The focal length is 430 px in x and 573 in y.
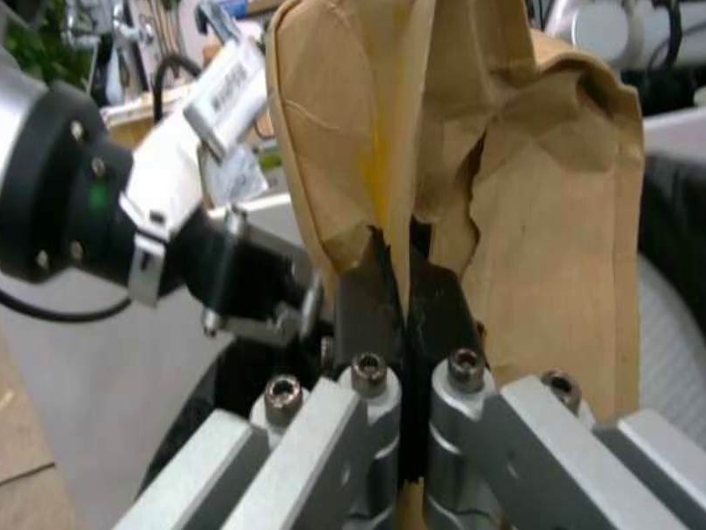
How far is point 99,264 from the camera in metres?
0.210

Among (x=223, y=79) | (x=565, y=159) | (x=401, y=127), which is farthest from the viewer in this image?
(x=223, y=79)

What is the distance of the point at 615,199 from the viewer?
166 millimetres

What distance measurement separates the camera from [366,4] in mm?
133

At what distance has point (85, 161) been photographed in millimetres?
204

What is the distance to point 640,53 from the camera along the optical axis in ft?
2.520

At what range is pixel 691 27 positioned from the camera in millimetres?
755

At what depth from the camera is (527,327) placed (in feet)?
0.526

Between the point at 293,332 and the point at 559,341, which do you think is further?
the point at 293,332

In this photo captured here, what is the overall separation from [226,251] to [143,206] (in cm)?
4.5

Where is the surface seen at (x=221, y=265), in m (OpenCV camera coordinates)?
(-0.060, 0.000, 0.193)

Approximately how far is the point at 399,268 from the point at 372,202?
1.07 inches

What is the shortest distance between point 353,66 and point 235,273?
0.306 feet

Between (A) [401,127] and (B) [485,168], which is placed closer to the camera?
(A) [401,127]

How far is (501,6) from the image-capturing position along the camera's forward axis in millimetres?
143

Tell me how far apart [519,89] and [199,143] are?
0.148 m

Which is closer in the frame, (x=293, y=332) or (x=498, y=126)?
(x=498, y=126)

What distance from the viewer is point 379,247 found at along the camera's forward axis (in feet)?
0.464

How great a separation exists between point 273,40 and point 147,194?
99 millimetres

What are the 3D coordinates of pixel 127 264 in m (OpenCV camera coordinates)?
(-0.109, 0.000, 0.206)

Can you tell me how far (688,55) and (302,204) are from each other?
0.937m

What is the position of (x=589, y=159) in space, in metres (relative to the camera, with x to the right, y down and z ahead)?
(0.091, -0.031, 0.165)

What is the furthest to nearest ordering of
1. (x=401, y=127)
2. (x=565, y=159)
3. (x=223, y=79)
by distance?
1. (x=223, y=79)
2. (x=565, y=159)
3. (x=401, y=127)
